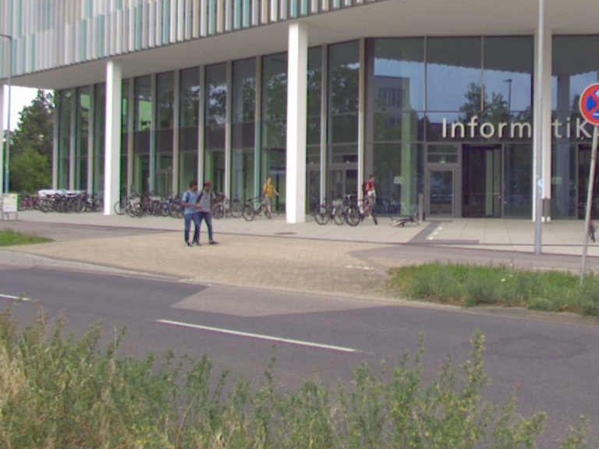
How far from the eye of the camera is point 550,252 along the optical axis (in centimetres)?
1816

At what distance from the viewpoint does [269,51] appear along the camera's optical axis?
124 feet

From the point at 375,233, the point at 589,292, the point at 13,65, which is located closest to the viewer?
the point at 589,292

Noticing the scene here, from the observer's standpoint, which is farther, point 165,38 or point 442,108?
point 165,38

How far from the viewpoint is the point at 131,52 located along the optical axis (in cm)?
3950

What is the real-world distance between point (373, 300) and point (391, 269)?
136 inches

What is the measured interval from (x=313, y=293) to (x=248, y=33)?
22.9m

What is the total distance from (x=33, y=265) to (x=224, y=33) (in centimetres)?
1789

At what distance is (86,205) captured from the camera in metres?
45.4

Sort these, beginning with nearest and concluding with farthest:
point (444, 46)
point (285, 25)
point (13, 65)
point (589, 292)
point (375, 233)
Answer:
point (589, 292), point (375, 233), point (285, 25), point (444, 46), point (13, 65)

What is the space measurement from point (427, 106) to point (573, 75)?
13.1 meters

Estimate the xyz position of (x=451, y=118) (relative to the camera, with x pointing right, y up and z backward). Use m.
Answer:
(6.68, 4.51, -33.30)

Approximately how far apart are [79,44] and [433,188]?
858 inches

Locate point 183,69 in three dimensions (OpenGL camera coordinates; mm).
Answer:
(-6349, 8407, -44032)

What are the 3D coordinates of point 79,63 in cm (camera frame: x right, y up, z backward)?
(-1183, 855, -4355)

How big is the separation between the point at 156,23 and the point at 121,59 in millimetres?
4540

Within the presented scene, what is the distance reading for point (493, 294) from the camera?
10.8 metres

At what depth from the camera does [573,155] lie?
106 ft

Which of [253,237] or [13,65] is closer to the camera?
[253,237]

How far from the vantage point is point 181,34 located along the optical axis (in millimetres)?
36397

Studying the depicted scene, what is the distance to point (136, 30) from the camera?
38929 mm

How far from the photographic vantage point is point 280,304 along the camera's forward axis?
11.7 meters
